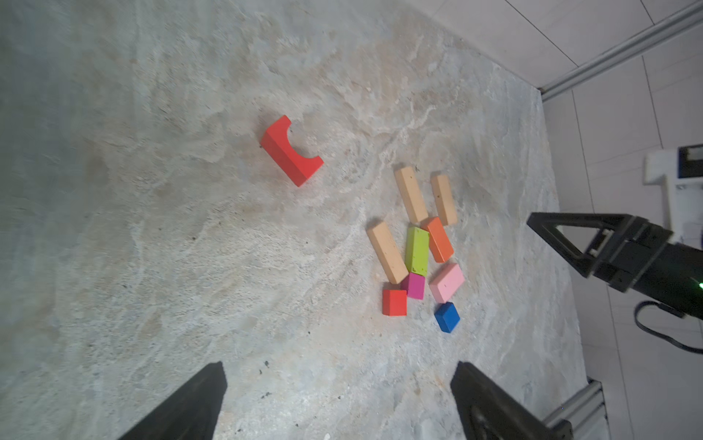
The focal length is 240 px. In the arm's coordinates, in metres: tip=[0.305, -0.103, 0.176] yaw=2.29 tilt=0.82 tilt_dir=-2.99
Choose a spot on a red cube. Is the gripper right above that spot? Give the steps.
Red cube: at (394, 297)
Where the gripper would land: (248, 323)
Gap right in the image ≈ 0.172 m
Gap up in the image ≈ 0.018 m
Image right, in the arm's axes = (cos(yaw), sin(yaw)) = (cos(2.29), sin(2.29)) = (-0.659, 0.752)
Image up, in the arm's axes = (-sin(yaw), cos(yaw)) = (-0.752, -0.659)
Move = gap right · image right + gap up · image up = 0.172 · (-0.659, 0.752) + 0.018 · (-0.752, -0.659) = (-0.127, 0.117) m
Target = tip + move = (0.305, -0.103) + (-0.127, 0.117) = (0.178, 0.014) m
Length of the move = √((-0.127)² + 0.117²) = 0.173 m
Lined up (within 0.02 m)? 0.173 ≥ 0.02, so no
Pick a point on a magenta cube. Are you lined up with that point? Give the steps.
Magenta cube: at (413, 283)
Where the gripper would land: (248, 323)
Gap right in the image ≈ 0.207 m
Gap up in the image ≈ 0.035 m
Image right, in the arm's axes = (cos(yaw), sin(yaw)) = (cos(2.29), sin(2.29)) = (-0.659, 0.752)
Image up, in the arm's axes = (-sin(yaw), cos(yaw)) = (-0.752, -0.659)
Move = gap right · image right + gap up · image up = 0.207 · (-0.659, 0.752) + 0.035 · (-0.752, -0.659) = (-0.163, 0.133) m
Target = tip + move = (0.305, -0.103) + (-0.163, 0.133) = (0.142, 0.030) m
Length of the move = √((-0.163)² + 0.133²) = 0.210 m
Lined up (within 0.02 m)? 0.210 ≥ 0.02, so no
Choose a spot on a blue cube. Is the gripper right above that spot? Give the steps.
Blue cube: at (447, 316)
Where the gripper would land: (248, 323)
Gap right in the image ≈ 0.274 m
Gap up in the image ≈ -0.010 m (measured in the arm's xy plane; from this camera angle, the point appears above the landing spot)
Image right, in the arm's axes = (cos(yaw), sin(yaw)) = (cos(2.29), sin(2.29)) = (-0.659, 0.752)
Image up, in the arm's axes = (-sin(yaw), cos(yaw)) = (-0.752, -0.659)
Move = gap right · image right + gap up · image up = 0.274 · (-0.659, 0.752) + (-0.010) · (-0.752, -0.659) = (-0.173, 0.213) m
Target = tip + move = (0.305, -0.103) + (-0.173, 0.213) = (0.132, 0.110) m
Length of the move = √((-0.173)² + 0.213²) = 0.274 m
Lined up (within 0.02 m)? 0.274 ≥ 0.02, so no
